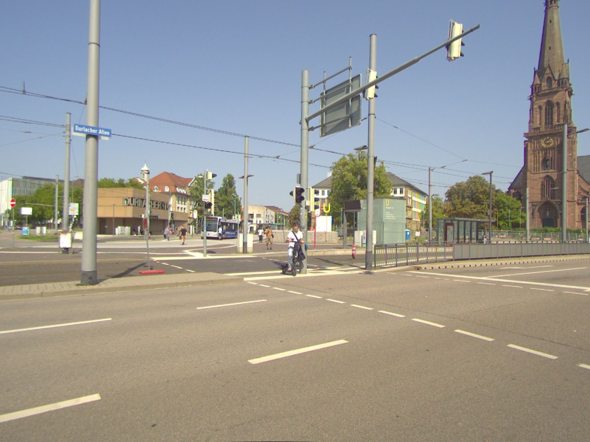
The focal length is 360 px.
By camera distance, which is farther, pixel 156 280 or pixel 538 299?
pixel 156 280

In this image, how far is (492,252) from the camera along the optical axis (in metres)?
20.6

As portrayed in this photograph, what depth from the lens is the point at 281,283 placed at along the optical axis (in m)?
9.60

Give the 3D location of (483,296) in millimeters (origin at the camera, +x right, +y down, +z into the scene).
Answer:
(3940, 1526, 7815)

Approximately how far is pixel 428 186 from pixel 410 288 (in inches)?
1122

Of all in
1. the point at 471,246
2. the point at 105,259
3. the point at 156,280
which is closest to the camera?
the point at 156,280

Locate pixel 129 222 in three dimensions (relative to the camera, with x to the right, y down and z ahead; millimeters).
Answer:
(-29048, 210, 62164)

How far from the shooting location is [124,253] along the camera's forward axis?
18.1 m

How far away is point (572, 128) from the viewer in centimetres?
2630

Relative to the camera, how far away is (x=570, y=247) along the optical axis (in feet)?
90.0

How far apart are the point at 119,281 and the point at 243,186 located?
49.0 ft

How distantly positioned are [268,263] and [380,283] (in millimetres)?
7428

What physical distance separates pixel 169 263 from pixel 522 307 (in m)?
12.5

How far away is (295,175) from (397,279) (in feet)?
16.3

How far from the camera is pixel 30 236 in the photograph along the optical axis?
3604 centimetres

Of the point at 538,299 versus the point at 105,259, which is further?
the point at 105,259

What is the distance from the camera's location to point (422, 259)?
17.0 meters

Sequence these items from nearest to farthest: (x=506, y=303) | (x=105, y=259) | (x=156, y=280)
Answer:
(x=506, y=303), (x=156, y=280), (x=105, y=259)

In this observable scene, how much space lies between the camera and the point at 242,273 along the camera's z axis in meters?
11.7

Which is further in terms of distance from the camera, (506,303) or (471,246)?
(471,246)

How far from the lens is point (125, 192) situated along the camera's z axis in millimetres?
58013

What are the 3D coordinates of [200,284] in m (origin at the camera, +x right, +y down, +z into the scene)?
(-2.37, 1.53, 8.91)

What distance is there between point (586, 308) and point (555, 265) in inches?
439
